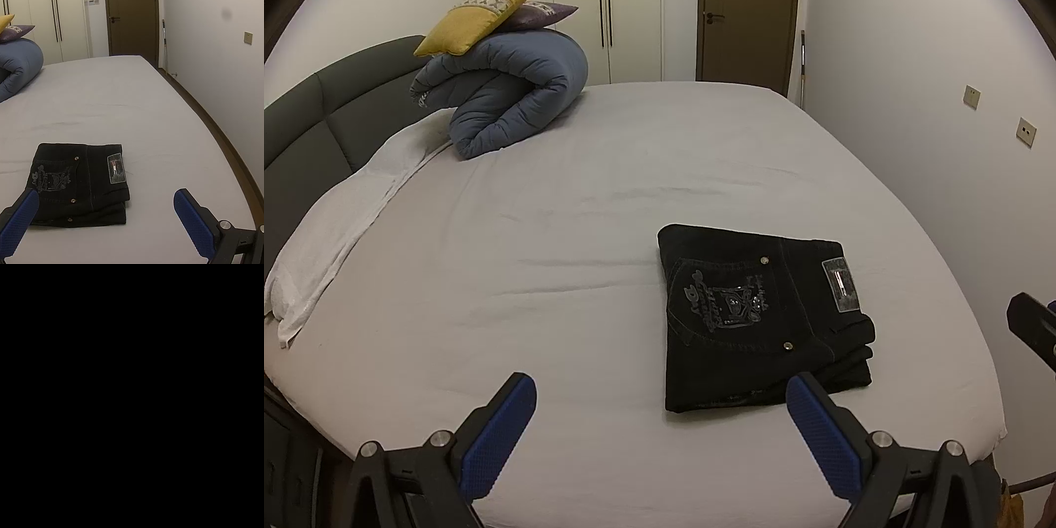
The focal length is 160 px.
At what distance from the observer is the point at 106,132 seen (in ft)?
2.001

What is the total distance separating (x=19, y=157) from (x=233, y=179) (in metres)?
0.745

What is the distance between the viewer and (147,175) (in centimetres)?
46.6

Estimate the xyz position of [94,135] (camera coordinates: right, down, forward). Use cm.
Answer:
(-13.8, 1.3, 59.5)

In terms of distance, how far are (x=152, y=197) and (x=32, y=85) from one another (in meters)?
1.204

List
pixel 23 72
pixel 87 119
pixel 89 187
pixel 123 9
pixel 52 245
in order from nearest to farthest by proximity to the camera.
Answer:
pixel 52 245 → pixel 89 187 → pixel 87 119 → pixel 23 72 → pixel 123 9

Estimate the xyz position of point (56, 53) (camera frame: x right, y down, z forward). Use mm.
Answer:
(-1299, -1458, 2528)

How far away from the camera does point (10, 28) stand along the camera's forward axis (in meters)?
0.973

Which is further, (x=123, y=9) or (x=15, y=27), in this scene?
(x=123, y=9)

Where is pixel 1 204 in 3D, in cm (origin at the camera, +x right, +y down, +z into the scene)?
(-37.6, 20.7, 33.2)

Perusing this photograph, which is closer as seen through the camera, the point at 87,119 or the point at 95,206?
the point at 95,206

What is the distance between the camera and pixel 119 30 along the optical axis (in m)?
2.839

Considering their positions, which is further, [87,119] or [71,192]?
[87,119]

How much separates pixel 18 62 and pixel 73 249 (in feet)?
3.984

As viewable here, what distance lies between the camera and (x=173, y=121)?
678 millimetres

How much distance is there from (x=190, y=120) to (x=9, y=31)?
5.223 ft

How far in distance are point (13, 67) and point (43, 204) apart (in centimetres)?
106.4

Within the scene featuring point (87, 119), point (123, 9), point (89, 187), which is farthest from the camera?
point (123, 9)

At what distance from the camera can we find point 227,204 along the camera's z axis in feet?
1.267

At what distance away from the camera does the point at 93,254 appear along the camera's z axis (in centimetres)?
27.7

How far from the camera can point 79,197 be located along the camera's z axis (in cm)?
36.1

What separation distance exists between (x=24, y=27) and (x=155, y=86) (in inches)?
56.45

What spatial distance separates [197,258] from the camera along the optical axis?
0.273 m
